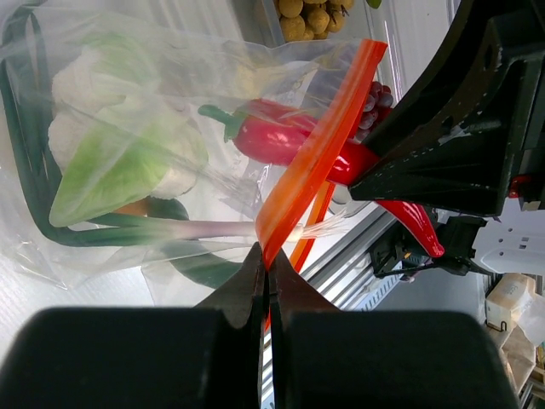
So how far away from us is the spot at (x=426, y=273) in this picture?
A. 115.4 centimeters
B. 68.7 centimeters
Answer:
B
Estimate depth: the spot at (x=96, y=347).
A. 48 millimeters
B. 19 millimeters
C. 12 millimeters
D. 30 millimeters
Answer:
D
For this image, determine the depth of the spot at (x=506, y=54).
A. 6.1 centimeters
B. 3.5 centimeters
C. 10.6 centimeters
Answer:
C
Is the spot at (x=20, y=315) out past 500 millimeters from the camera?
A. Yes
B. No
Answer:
B
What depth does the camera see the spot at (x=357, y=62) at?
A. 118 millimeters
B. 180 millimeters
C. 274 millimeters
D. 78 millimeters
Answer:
B
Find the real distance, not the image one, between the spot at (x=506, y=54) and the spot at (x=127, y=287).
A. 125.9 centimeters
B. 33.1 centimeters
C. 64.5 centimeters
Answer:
B
